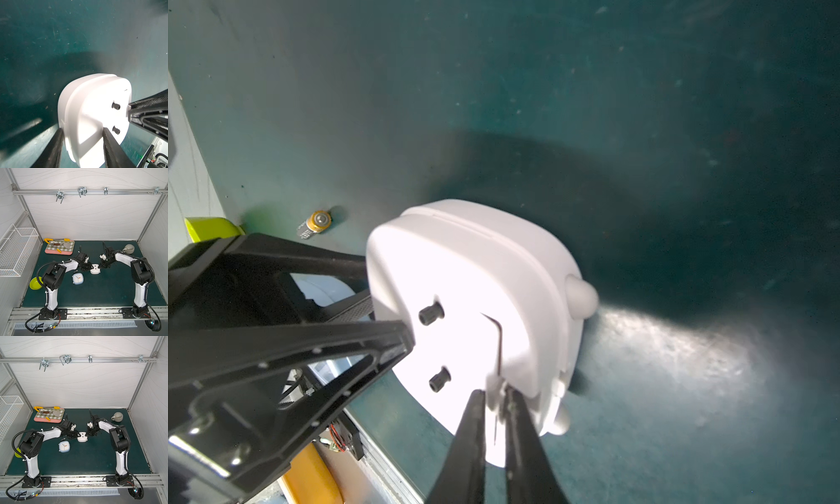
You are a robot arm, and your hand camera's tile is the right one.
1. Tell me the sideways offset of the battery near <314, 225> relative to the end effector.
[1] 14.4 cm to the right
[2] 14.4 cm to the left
[2] 14.4 cm to the left
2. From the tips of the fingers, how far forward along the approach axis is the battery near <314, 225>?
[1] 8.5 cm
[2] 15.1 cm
[2] 15.1 cm
